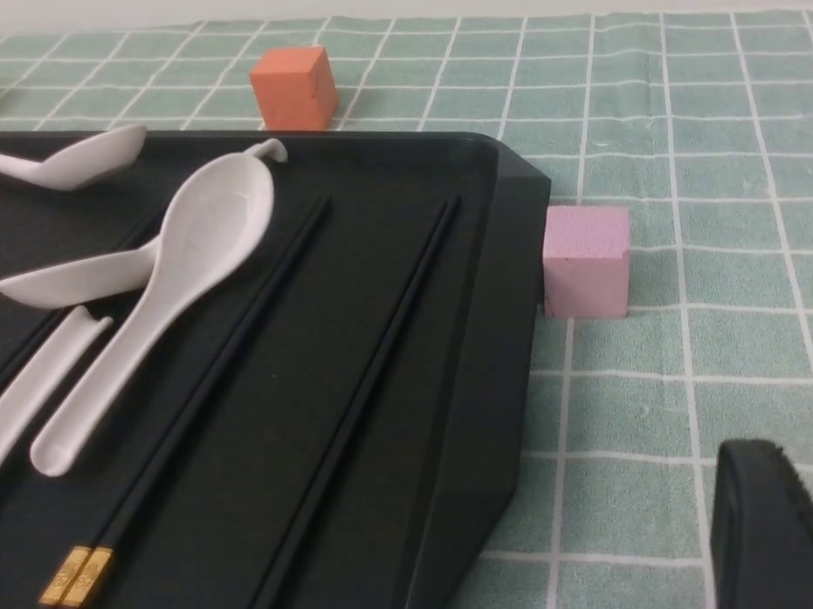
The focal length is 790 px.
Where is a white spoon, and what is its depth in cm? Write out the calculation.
Position in the image: (220, 208)
Opposite edges: (48, 421), (263, 163)
Span in pixels = sqrt((263 - 48)^2 + (421 - 163)^2) = 336 px
Physical span ≈ 15.7 cm
Distance from the camera = focal length * physical span / span in pixels = 790 * 15.7 / 336 = 36.9 cm
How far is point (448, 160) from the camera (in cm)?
44.0
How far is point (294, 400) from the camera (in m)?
0.318
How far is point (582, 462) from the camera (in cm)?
28.6
